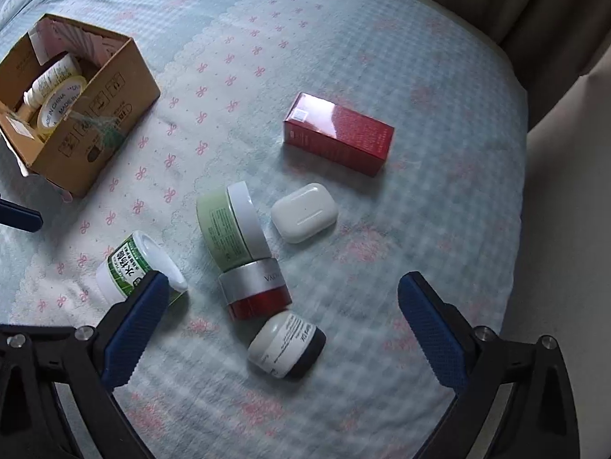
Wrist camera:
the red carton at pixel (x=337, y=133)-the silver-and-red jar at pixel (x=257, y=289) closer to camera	silver-and-red jar
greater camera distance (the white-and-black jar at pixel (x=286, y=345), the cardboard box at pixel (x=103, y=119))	cardboard box
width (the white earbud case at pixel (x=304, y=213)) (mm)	58
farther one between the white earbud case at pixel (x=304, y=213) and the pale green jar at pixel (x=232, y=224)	white earbud case
